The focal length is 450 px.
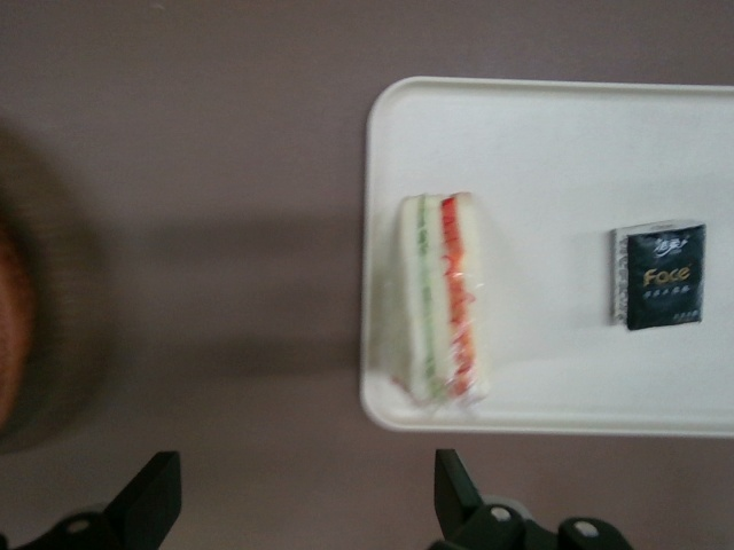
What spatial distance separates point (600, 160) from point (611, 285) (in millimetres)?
95

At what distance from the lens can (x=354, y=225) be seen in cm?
33.3

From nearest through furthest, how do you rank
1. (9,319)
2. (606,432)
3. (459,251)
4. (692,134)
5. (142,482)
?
(142,482) → (459,251) → (9,319) → (692,134) → (606,432)

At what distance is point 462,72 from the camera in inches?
12.01

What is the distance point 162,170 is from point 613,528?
33.4 centimetres

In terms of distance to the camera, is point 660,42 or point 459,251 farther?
point 660,42

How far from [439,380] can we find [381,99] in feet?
0.646

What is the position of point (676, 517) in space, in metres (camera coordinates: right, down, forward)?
(0.274, 0.212, 0.396)

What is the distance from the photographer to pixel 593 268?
1.107ft

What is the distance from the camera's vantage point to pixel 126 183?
1.069 feet

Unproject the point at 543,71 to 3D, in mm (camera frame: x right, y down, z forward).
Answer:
(119, -144, 304)

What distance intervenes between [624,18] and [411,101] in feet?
0.494

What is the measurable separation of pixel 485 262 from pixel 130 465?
349mm

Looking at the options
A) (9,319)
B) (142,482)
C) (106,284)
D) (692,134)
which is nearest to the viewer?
(142,482)

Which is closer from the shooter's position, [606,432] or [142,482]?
[142,482]

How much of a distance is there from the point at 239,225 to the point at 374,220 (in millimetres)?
102

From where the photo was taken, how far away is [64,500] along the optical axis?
1.300 ft

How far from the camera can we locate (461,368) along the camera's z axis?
218mm

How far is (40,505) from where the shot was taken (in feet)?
1.305

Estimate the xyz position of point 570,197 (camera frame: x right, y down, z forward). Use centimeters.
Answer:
(14.7, -6.1, 32.4)

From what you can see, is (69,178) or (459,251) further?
(69,178)

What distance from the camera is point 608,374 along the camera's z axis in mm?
359

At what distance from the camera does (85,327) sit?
353 millimetres
